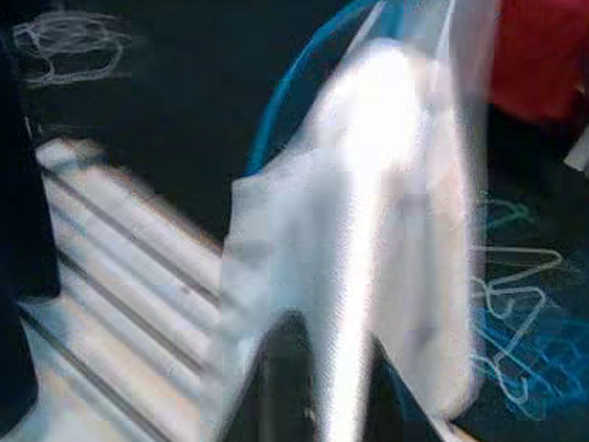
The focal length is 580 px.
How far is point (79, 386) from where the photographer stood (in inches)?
33.65

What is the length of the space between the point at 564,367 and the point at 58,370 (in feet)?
2.791

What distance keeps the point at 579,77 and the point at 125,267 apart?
89.4 cm

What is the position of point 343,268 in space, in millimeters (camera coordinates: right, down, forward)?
(7, 7, 86)

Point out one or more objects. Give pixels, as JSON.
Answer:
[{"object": "blue hanger", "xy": [269, 111]}]

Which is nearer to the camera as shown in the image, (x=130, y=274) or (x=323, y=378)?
(x=323, y=378)

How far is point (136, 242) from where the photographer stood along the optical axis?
1045mm

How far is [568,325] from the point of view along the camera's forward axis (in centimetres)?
105.9

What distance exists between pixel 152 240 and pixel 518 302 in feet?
2.289

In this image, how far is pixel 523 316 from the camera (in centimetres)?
105.7

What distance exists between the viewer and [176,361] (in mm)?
899

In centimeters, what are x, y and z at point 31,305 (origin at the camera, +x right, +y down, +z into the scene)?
(-42.9, 13.7, 90.1)

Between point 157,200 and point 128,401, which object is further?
point 157,200

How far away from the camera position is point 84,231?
3.424ft

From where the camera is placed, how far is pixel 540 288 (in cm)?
110.7

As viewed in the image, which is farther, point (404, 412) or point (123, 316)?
point (123, 316)

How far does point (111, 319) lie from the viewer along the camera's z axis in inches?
36.73

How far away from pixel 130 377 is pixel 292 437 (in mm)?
870
